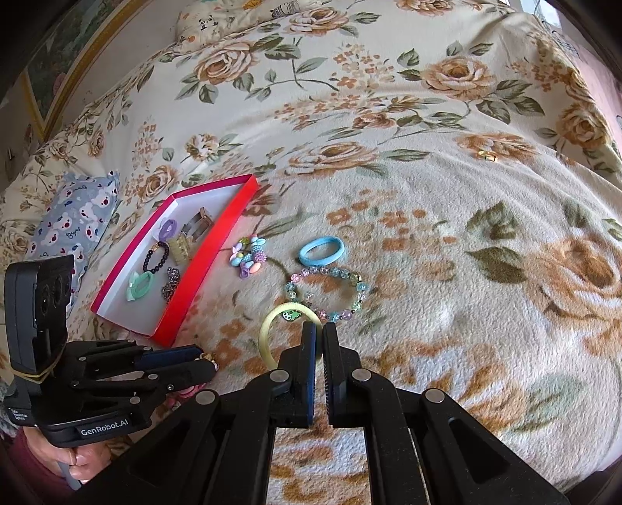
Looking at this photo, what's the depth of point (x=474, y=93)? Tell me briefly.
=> Roughly 34.0 cm from the viewpoint.
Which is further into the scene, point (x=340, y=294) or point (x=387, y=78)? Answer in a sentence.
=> Point (x=387, y=78), it's more distant.
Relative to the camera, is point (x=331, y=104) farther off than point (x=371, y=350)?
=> yes
